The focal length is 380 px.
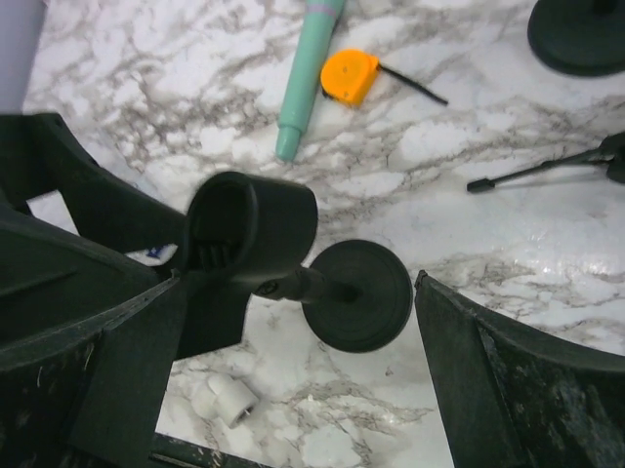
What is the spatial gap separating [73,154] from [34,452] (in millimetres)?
216

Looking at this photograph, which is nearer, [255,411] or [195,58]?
[255,411]

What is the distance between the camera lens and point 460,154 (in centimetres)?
36.6

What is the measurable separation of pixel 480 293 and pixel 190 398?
329 mm

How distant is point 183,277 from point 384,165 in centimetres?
27.6

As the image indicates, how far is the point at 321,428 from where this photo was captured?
14.43 inches

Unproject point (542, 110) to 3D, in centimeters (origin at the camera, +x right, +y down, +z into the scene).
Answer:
(20.7, -11.4, 34.5)

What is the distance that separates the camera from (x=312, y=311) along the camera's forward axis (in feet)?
1.248

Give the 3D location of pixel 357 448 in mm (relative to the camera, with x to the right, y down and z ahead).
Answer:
(39, 195, 350)

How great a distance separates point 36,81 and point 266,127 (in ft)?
1.705

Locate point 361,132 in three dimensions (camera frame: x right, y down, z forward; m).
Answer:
(0.050, -0.112, 0.411)

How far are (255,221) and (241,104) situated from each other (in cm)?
38.6

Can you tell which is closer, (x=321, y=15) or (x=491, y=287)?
(x=491, y=287)

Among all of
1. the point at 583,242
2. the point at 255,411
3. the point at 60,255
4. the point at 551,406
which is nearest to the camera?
the point at 551,406

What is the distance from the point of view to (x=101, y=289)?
16.2 centimetres

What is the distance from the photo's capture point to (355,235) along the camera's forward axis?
391 millimetres

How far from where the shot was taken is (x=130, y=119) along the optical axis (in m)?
0.564

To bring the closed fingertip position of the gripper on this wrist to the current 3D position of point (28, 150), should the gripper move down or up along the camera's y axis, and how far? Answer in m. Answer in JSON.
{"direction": "up", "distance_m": 0.071}

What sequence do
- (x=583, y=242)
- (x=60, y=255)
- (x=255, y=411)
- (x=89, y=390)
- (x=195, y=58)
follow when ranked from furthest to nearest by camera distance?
(x=195, y=58) → (x=255, y=411) → (x=583, y=242) → (x=60, y=255) → (x=89, y=390)

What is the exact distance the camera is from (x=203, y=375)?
429 mm

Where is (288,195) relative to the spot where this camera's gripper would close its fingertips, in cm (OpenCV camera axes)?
(-0.5, -3.7, 1.3)

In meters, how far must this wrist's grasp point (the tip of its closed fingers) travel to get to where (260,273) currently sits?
0.022

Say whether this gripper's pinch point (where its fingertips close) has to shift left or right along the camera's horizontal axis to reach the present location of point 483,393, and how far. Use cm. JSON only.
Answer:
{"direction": "right", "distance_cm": 4.7}

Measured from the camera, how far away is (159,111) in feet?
1.780

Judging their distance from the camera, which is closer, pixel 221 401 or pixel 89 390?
pixel 89 390

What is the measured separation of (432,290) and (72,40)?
0.799m

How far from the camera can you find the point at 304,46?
0.423 meters
